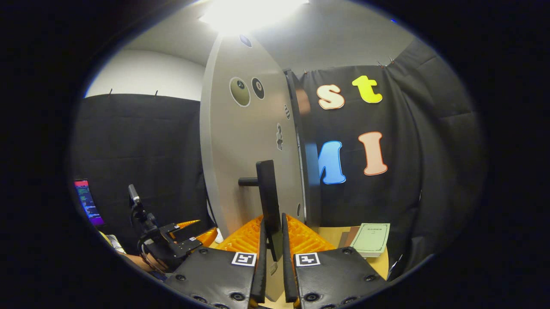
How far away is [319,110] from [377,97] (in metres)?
0.447

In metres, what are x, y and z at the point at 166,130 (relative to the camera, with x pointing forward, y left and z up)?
(0.718, 0.778, 0.220)

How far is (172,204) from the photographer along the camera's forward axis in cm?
71.7

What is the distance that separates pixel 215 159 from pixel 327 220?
0.879 m

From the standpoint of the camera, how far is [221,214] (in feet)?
0.309

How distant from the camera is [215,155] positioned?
0.318ft

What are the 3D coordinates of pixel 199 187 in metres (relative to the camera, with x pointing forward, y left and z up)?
(0.926, 0.602, -0.268)

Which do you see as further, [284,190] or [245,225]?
[284,190]

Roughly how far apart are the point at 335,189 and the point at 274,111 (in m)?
0.697

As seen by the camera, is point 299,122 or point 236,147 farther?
point 299,122

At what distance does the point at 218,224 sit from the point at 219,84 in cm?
14.2

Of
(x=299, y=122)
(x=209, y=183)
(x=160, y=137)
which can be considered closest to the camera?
(x=209, y=183)

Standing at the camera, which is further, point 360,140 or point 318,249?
point 360,140

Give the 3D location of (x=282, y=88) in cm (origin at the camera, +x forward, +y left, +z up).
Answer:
(35.9, -2.0, 23.3)

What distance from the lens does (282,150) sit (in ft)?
0.902

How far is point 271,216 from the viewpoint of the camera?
0.355ft

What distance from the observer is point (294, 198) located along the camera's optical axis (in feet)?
1.092

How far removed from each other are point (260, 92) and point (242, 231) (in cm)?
21.4

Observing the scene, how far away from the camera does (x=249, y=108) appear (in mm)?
156

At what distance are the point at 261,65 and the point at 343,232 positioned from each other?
0.893m

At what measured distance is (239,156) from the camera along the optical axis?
5.06 inches

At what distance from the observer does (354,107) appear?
728mm

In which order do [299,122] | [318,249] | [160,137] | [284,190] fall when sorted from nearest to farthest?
[318,249]
[284,190]
[299,122]
[160,137]
